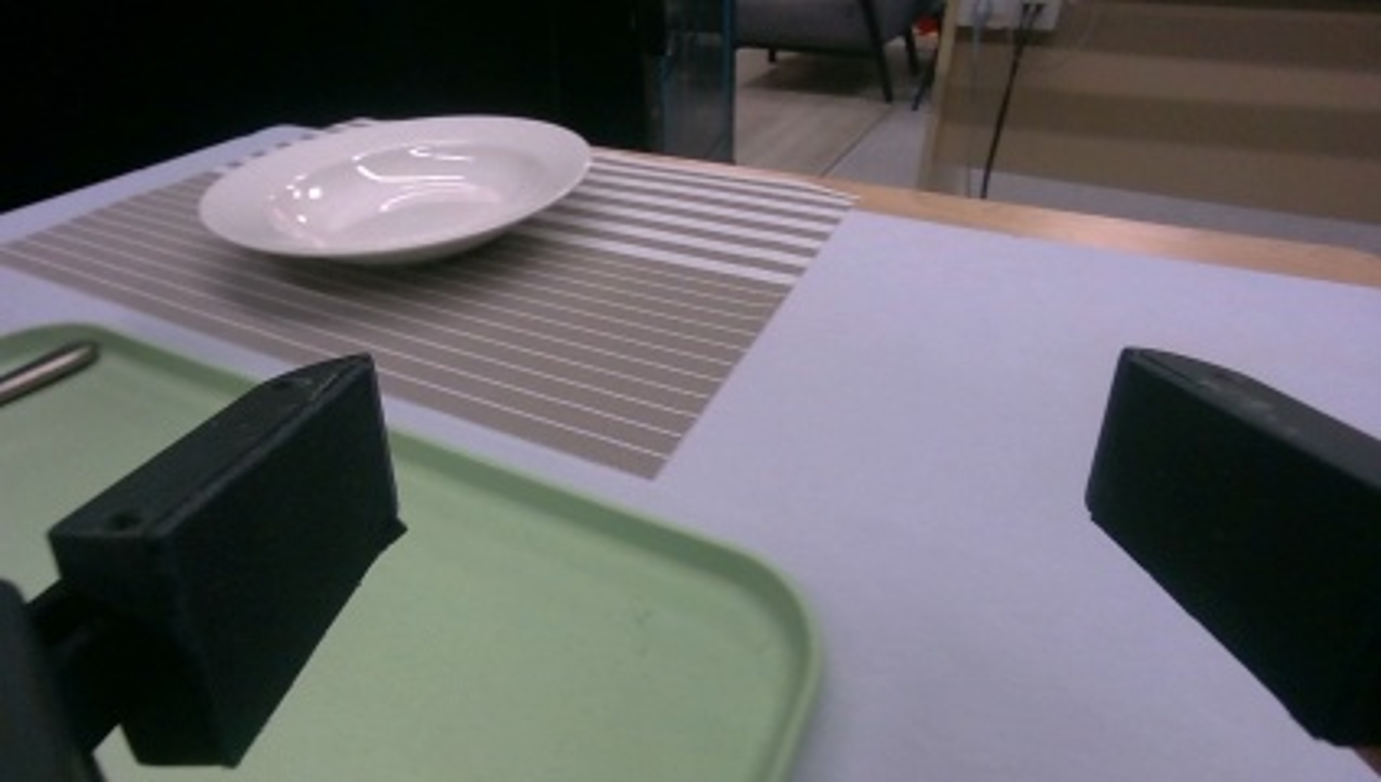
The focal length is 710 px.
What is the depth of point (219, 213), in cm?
36.6
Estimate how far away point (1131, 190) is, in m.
1.35
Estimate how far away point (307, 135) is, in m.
0.59
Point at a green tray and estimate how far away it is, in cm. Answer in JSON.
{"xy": [561, 643], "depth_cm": 19.4}
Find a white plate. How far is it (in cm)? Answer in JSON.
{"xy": [389, 190], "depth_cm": 45.5}
